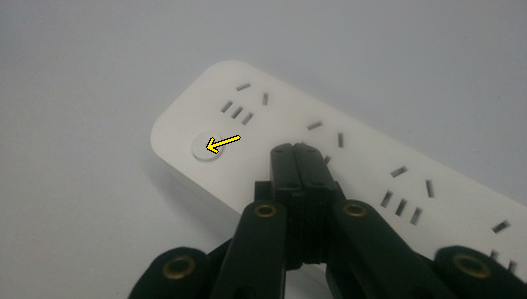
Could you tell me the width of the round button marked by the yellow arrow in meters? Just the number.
0.014
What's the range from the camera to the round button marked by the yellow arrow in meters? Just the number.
0.122
